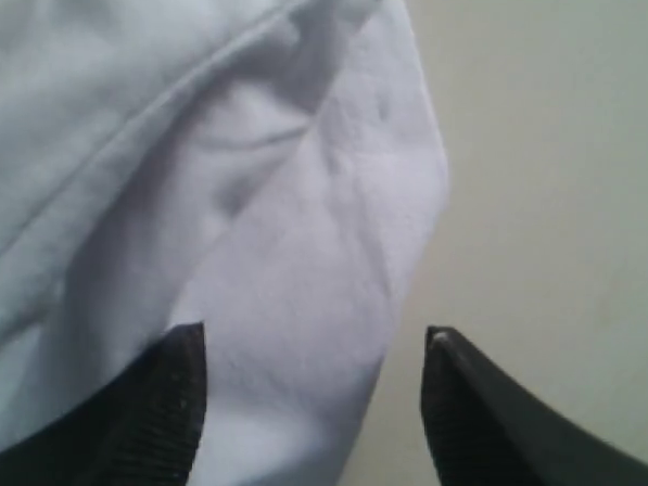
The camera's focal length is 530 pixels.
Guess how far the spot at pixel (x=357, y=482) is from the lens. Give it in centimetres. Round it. Roughly 15 centimetres.
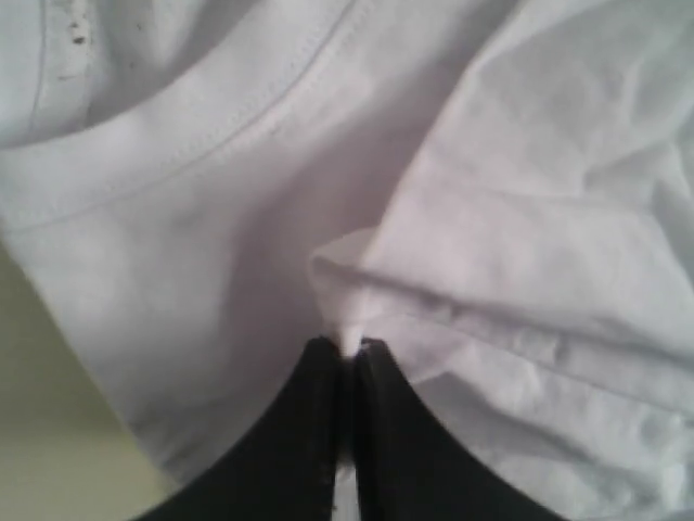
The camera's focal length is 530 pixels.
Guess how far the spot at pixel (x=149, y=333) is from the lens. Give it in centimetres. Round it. Roughly 13 centimetres.
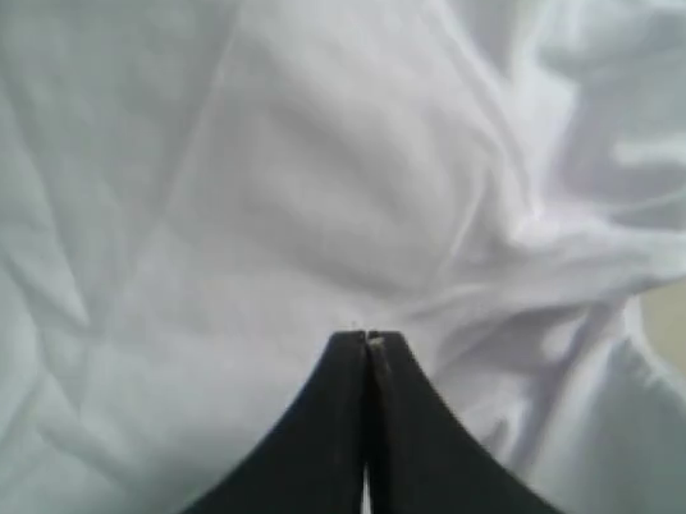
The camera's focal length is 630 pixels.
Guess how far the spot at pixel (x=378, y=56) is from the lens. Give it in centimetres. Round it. Roughly 18 centimetres.
